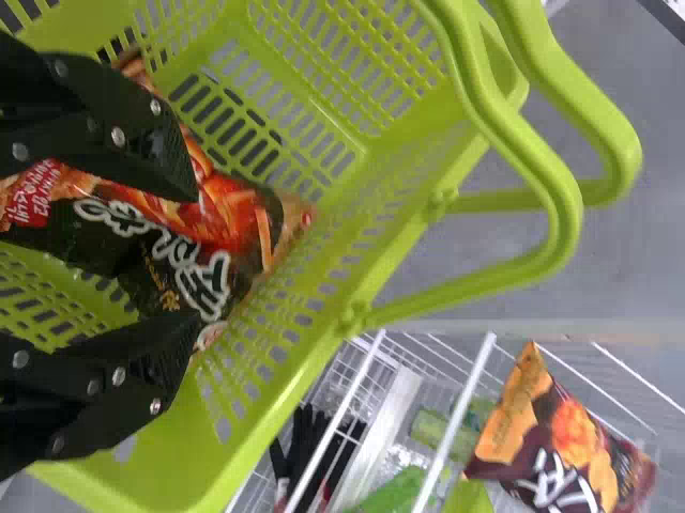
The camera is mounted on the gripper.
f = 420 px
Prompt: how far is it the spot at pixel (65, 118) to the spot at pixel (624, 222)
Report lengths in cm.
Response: roughly 180.5 cm

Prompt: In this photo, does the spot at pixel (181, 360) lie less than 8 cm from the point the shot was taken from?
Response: no

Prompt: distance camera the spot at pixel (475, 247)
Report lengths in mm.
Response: roughly 1332 mm

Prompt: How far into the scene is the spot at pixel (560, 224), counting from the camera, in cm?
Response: roughly 14.9 cm

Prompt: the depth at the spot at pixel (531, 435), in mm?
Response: roughly 373 mm

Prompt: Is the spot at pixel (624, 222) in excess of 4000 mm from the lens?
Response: no

